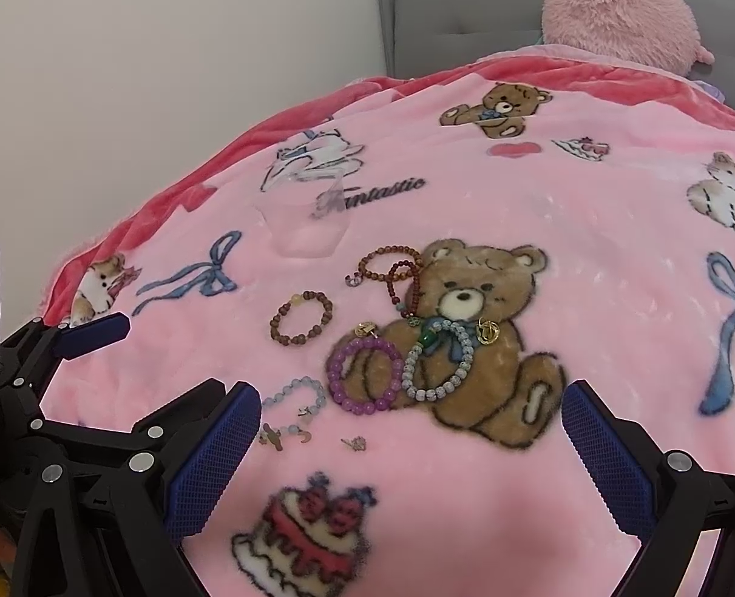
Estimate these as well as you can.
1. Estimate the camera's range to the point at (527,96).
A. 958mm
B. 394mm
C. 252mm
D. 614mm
D. 614mm
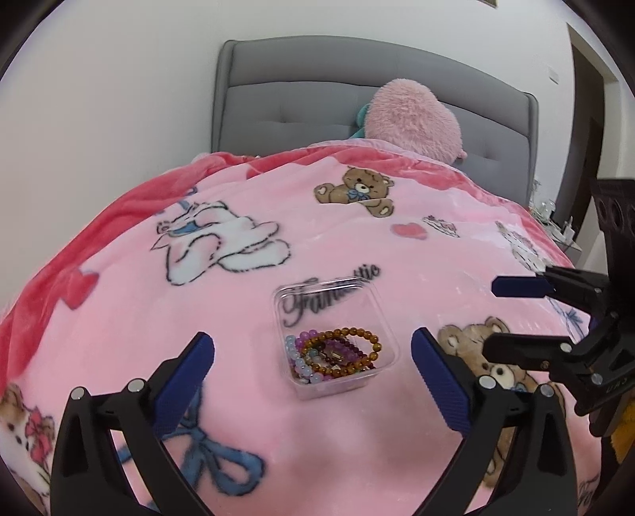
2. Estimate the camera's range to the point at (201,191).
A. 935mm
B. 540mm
B. 540mm
